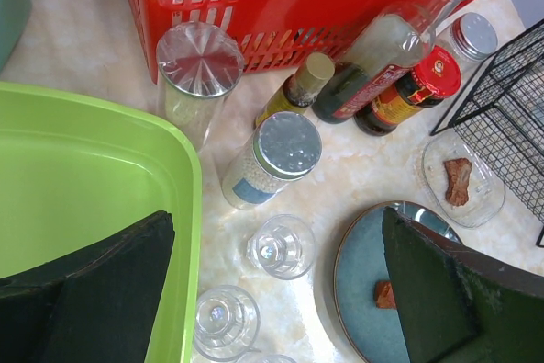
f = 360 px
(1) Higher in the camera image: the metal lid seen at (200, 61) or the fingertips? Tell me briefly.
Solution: In the camera image, the metal lid seen at (200, 61) appears higher than the fingertips.
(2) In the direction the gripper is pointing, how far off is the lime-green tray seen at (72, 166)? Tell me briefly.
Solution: I'd say 0.158 meters.
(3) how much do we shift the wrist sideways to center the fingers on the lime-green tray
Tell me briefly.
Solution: My estimate is 0.211 meters left.
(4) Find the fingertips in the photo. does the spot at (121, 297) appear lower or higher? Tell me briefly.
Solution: In the photo, the spot at (121, 297) appears lower than the fingertips.
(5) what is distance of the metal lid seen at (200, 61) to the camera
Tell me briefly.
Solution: The metal lid seen at (200, 61) sits about 0.283 meters away.
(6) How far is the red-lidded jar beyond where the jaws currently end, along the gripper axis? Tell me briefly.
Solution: Around 0.244 meters to go.
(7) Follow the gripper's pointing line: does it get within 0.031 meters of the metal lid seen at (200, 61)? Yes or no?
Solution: No.
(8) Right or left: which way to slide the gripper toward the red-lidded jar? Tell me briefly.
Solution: Right, I think.
